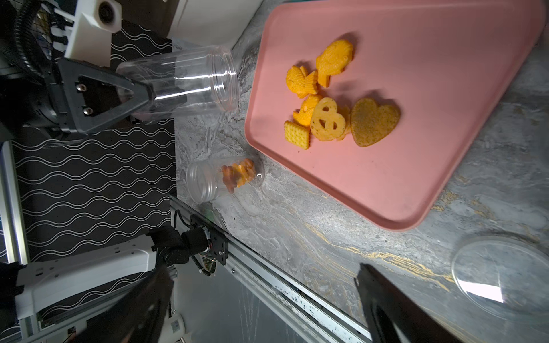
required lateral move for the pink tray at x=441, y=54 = right
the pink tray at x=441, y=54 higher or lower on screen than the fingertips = higher
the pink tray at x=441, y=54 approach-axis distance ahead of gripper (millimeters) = 150
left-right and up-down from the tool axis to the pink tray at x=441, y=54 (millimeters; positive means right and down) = (167, -97)
